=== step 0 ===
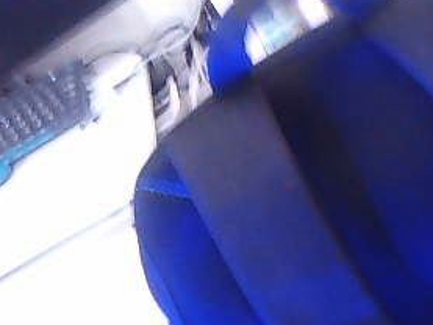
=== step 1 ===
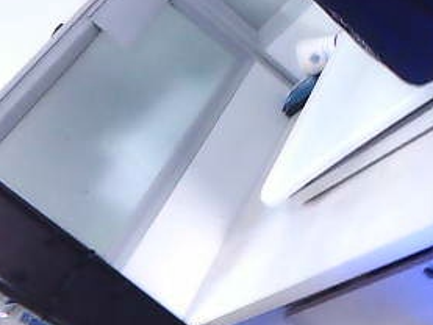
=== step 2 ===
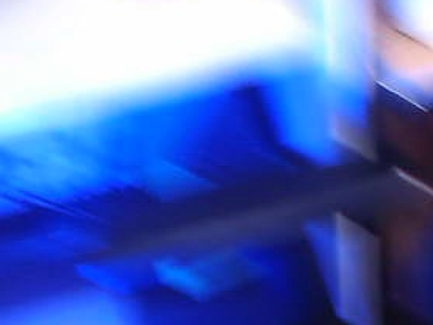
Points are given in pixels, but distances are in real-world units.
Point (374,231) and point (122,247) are 8.0 inches apart.
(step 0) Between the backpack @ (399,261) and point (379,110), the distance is 3.5 inches.
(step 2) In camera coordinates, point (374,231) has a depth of 22.6 inches.
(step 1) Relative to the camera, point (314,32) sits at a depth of 49.6 inches.
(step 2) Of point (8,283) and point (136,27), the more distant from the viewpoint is point (8,283).
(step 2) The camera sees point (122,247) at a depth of 20.4 inches.
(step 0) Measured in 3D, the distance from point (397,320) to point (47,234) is 17.0 inches.
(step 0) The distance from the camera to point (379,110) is 15.6 inches.
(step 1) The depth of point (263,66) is 52.7 inches.
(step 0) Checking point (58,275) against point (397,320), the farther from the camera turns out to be point (58,275).
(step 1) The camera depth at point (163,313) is 20.0 inches.
